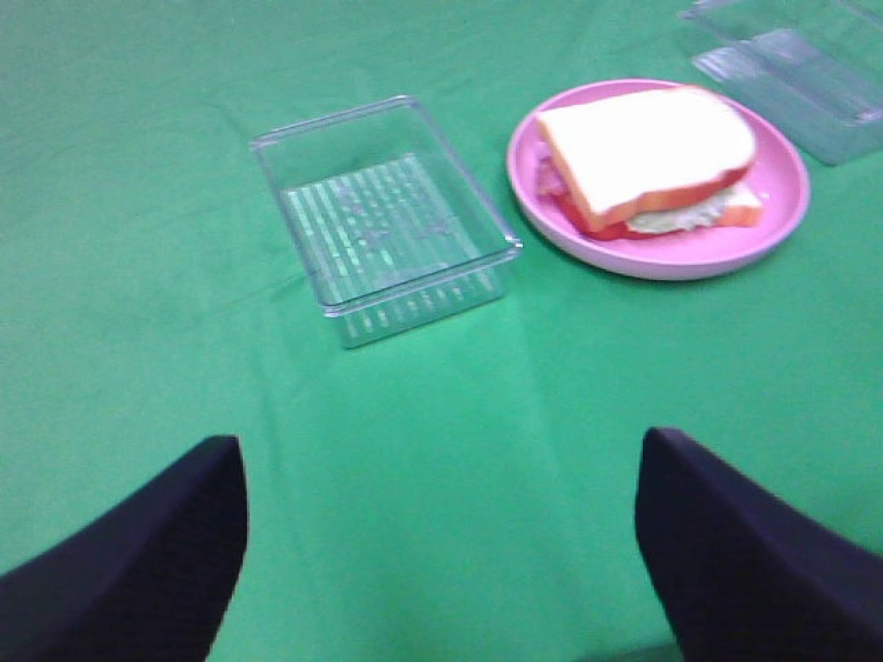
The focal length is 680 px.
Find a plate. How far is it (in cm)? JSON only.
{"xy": [704, 251], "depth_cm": 48.0}
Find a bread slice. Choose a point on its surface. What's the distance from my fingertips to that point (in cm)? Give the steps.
Where the fingertips would meet: pixel (438, 479), depth ≈ 12.1 cm
Bread slice: pixel (651, 151), depth ≈ 47.7 cm
Ahead = object depth - fingertip depth = 47.7 - 12.1 = 35.6 cm
Right of the fingertips ≈ 14.9 cm
Down from the fingertips ≈ -13.6 cm
Distance = √(ahead² + right² + down²) = √(35.6² + 14.9² + (-13.6)²) = 40.9 cm
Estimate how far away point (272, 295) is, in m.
0.48
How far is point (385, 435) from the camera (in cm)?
40.3
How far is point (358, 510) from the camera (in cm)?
37.4
